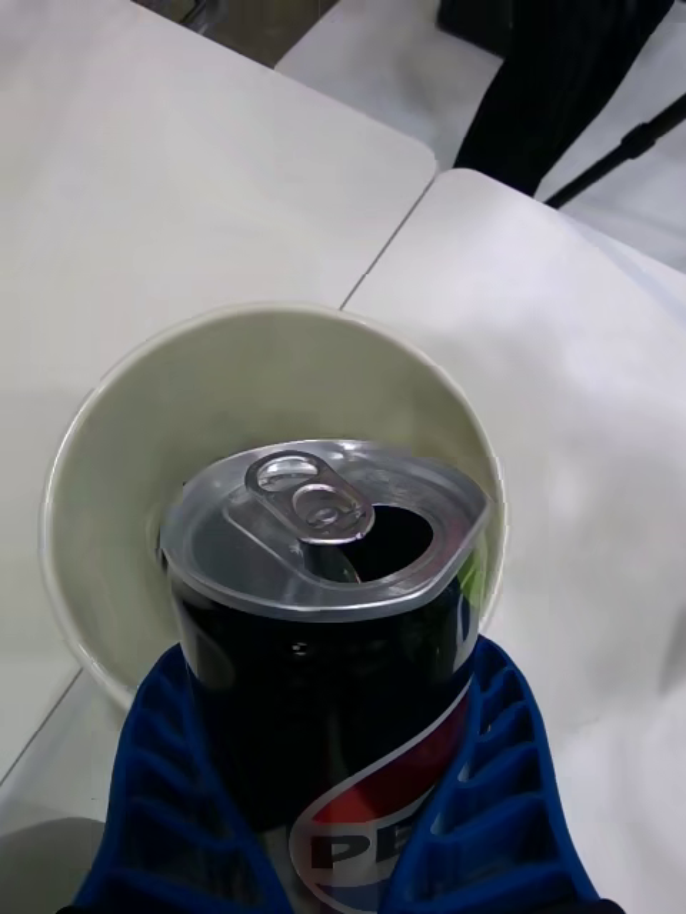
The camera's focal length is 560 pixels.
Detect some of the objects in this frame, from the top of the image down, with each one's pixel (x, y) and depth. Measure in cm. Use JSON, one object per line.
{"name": "black tripod", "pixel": [643, 136], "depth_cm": 109.5}
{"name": "white bucket", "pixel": [215, 386], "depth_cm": 32.3}

